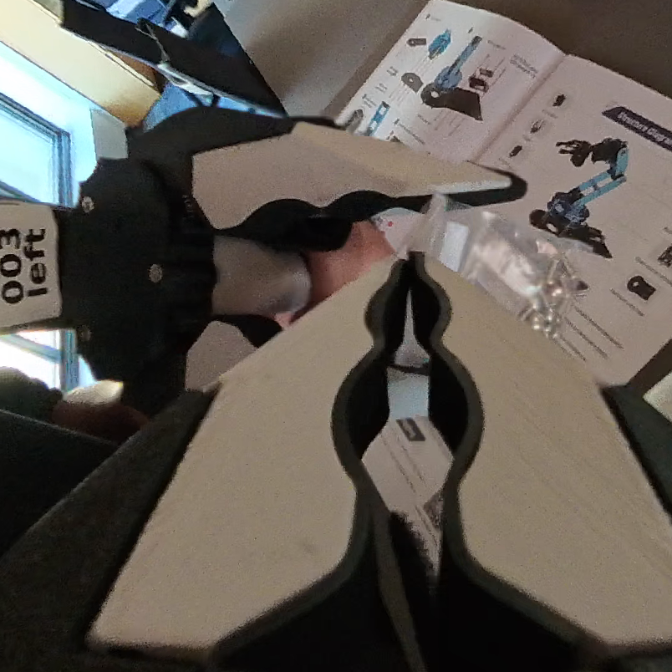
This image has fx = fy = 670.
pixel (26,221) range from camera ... 9.0 inches
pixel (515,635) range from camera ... 2.6 inches
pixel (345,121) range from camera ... 24.7 inches
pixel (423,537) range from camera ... 14.7 inches
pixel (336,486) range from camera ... 3.2 inches
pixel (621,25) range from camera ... 16.5 inches
